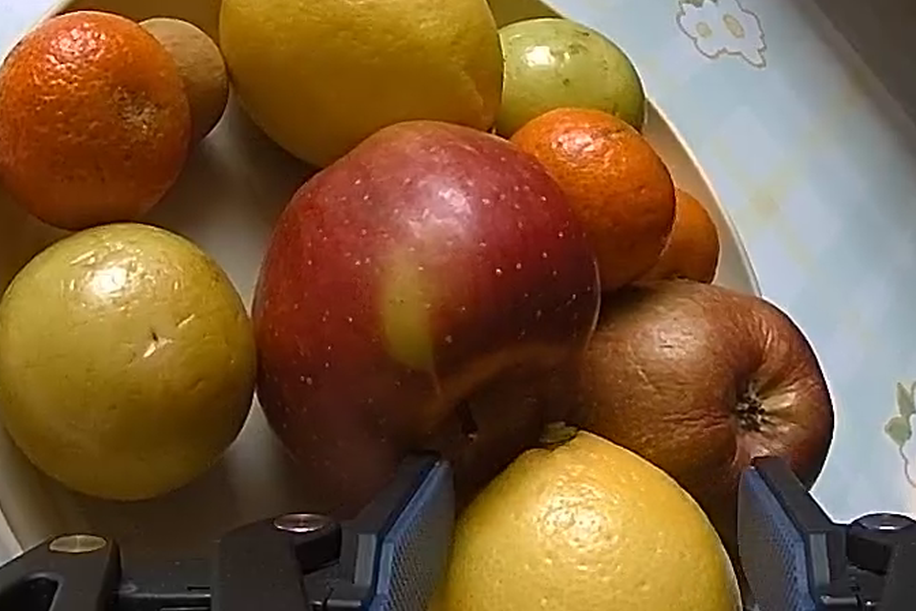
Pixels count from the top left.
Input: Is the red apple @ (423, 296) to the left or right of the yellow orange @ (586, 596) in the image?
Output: left
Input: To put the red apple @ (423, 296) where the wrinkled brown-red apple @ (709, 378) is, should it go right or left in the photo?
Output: right
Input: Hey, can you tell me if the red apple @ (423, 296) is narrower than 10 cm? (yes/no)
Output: Yes.
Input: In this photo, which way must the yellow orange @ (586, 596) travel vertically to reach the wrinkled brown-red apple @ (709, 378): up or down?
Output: up
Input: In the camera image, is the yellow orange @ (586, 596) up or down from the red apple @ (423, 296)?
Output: down
